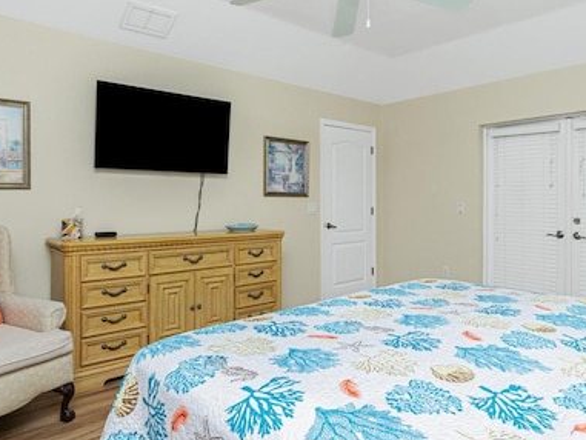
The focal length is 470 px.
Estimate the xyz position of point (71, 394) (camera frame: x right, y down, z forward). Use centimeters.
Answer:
(-123, 97, 265)

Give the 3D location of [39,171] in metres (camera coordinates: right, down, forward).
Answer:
(-1.74, -0.34, 3.20)

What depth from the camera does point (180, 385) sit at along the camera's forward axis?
141 cm

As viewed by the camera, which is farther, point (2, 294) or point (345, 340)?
point (2, 294)

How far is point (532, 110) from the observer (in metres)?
4.17

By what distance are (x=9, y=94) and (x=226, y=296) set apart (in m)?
2.08

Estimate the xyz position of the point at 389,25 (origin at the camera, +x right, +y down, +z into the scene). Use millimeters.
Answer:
(820, -1649, 3862)

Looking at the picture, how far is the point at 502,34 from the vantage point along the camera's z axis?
391 cm

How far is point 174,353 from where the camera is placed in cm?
161

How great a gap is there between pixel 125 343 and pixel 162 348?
1.73m

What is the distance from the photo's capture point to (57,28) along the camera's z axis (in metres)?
3.22

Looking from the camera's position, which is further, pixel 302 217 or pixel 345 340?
pixel 302 217

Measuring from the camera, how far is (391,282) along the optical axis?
543 centimetres

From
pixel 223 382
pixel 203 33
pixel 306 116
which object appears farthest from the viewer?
pixel 306 116

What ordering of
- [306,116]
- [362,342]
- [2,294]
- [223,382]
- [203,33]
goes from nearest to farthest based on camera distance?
[223,382], [362,342], [2,294], [203,33], [306,116]

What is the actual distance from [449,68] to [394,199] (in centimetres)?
155

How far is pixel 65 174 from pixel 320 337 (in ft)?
8.00

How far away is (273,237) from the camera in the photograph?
4031 mm

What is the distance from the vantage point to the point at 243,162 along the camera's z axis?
14.2ft

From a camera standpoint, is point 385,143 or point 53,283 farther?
point 385,143

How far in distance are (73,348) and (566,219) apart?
4049 millimetres

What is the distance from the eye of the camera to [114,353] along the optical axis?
10.4 ft

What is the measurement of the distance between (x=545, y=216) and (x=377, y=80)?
2.18m
